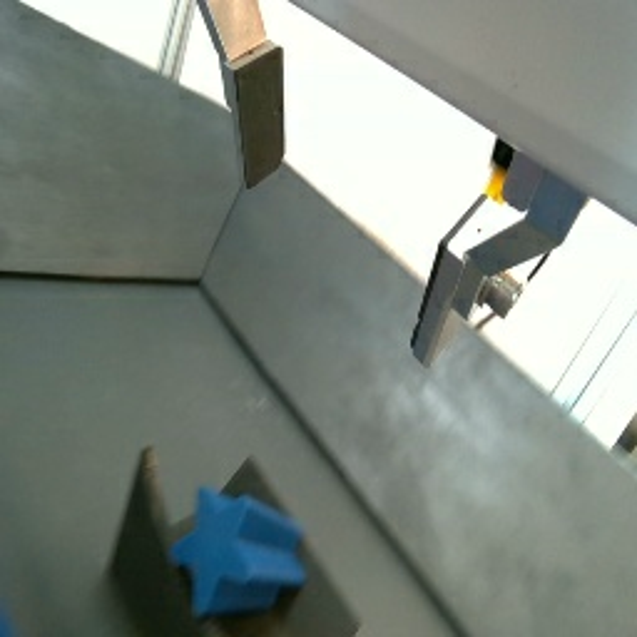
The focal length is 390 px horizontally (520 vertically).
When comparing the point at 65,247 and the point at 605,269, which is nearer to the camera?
the point at 65,247

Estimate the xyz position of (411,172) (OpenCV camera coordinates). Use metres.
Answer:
(0.151, -0.166, 0.581)

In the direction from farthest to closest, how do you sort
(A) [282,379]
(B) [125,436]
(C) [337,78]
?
(C) [337,78], (A) [282,379], (B) [125,436]

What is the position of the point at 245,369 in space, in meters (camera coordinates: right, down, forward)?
(-0.077, 0.042, 0.457)

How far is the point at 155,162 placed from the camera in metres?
0.488

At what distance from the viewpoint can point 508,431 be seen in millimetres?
397

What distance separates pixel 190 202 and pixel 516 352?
46.0 cm

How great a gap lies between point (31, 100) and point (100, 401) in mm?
247

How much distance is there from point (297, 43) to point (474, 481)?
63.4 cm

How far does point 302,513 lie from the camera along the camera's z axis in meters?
0.346

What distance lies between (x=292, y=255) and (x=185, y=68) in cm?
59.8

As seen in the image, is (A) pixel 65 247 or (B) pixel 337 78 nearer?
(A) pixel 65 247

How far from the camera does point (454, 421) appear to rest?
40.7 centimetres

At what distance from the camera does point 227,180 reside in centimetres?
58.1

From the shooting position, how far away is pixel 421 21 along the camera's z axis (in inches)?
3.09

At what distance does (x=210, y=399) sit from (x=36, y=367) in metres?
0.147

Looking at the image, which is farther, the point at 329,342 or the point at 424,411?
the point at 329,342

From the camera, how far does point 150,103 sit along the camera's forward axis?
0.488 metres

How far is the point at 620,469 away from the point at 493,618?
0.556 feet

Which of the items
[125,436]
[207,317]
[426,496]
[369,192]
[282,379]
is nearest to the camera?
[125,436]

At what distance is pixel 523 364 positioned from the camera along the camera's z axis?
19.94 inches

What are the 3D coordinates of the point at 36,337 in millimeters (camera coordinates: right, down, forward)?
(-237, 10, 333)

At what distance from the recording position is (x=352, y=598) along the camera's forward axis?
0.309m
